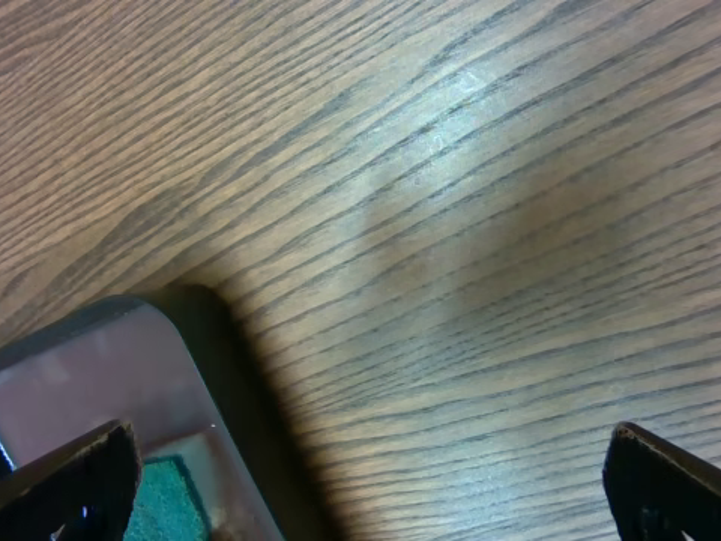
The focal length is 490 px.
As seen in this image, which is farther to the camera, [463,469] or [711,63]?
[463,469]

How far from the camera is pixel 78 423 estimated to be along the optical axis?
0.839ft

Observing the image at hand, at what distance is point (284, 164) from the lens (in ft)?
0.648

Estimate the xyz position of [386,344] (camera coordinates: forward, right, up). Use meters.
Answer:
(0.205, 0.011, -0.031)

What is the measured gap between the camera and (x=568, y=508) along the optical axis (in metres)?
0.201

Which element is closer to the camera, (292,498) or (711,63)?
(711,63)

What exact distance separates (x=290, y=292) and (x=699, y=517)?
6.47 inches

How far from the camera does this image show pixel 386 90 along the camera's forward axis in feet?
0.592

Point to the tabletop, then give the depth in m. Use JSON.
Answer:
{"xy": [524, 226], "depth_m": 0.179}

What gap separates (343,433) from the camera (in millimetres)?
220

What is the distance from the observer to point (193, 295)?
0.209 metres

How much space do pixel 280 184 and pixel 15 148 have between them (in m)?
0.135

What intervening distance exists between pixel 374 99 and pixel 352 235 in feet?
0.173

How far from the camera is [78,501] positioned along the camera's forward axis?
7.8cm

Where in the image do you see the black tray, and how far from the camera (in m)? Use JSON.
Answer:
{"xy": [90, 353], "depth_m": 0.242}

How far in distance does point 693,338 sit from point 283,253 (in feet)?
0.525

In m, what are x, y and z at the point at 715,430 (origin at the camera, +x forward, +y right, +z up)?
(0.178, 0.133, -0.060)

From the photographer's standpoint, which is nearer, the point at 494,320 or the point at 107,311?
the point at 494,320

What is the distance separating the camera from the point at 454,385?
0.201 metres
